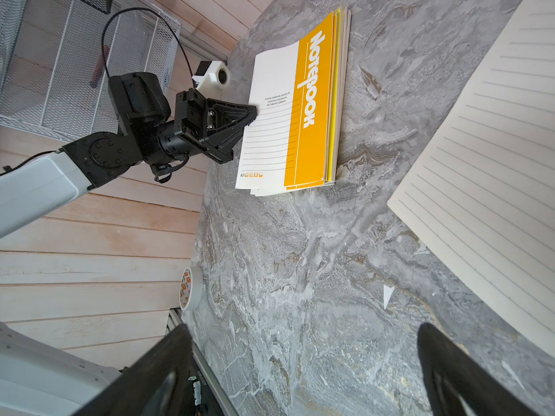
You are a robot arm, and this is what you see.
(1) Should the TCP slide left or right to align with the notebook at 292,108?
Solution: For the notebook at 292,108, it's left.
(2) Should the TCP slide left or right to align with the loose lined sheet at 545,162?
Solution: For the loose lined sheet at 545,162, it's right.
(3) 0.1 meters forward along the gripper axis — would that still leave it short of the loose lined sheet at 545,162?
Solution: no
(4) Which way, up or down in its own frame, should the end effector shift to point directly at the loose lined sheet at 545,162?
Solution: The gripper should go up.
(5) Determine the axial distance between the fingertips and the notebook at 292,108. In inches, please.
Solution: Roughly 10.6 inches ahead of the tips.
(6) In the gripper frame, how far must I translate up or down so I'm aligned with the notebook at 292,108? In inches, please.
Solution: It's 2.3 inches up in the gripper's frame.
